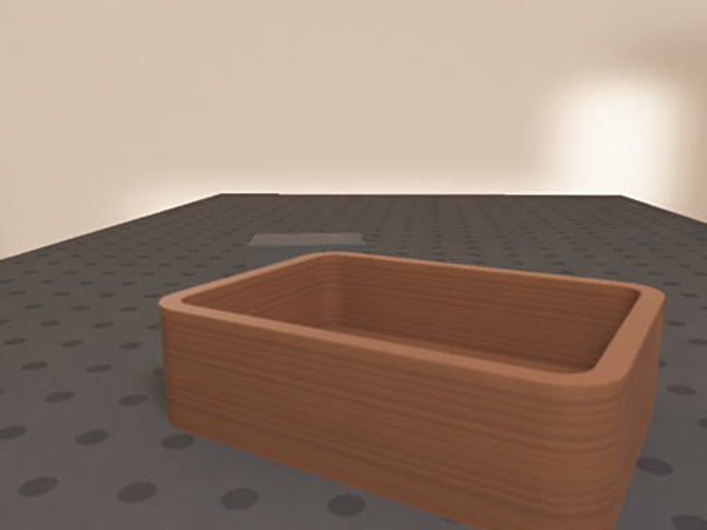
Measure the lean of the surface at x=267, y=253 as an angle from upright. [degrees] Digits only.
2
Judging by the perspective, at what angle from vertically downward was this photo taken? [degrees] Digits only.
78
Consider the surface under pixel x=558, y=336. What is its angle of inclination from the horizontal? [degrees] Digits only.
90
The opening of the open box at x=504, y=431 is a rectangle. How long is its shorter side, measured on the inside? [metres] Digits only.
0.099
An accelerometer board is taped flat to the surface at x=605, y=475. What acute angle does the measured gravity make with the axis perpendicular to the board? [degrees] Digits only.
90
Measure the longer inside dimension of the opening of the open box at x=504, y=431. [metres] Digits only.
0.139
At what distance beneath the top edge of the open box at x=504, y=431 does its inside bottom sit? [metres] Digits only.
0.036
